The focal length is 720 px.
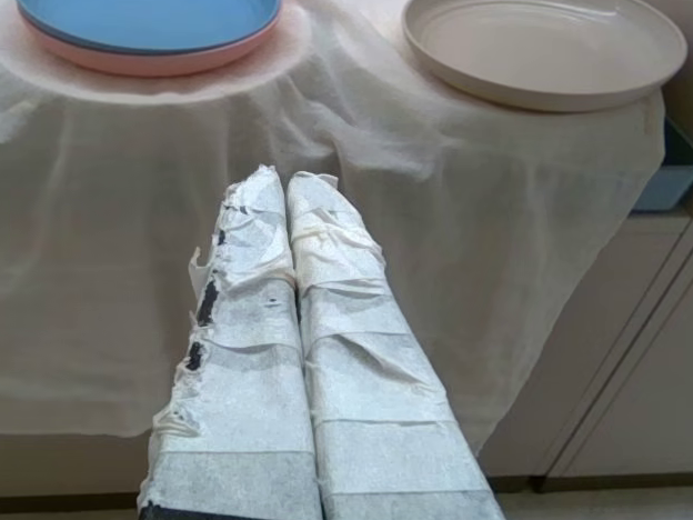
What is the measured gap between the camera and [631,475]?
2.846 feet

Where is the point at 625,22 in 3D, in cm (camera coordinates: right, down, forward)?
(21.5, -18.7, 60.6)

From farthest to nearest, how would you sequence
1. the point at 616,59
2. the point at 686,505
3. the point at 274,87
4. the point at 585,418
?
the point at 686,505, the point at 585,418, the point at 616,59, the point at 274,87

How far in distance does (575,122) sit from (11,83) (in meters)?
0.38

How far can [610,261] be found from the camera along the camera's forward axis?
598 mm

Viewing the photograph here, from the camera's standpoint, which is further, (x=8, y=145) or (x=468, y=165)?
(x=468, y=165)

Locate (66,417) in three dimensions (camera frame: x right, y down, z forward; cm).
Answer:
(-19.9, 11.2, 49.2)

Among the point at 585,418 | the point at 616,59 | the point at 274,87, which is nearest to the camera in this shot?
the point at 274,87

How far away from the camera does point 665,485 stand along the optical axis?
2.949 ft

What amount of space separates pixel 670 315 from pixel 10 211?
1.753 feet

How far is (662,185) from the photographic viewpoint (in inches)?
22.00

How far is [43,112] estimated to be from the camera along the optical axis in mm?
437

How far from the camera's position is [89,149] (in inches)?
17.37

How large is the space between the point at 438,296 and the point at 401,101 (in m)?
0.14

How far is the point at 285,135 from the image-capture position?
0.49m

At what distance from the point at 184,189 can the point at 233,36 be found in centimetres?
12.6

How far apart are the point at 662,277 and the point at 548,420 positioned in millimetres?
196

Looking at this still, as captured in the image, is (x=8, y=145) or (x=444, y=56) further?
(x=444, y=56)

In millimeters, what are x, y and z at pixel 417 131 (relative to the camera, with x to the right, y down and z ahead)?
(46, -87, 505)

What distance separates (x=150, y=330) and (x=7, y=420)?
12.0 cm

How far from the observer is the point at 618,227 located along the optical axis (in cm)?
57.1

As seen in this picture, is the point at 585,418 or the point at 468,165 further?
the point at 585,418

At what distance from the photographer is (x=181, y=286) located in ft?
1.64
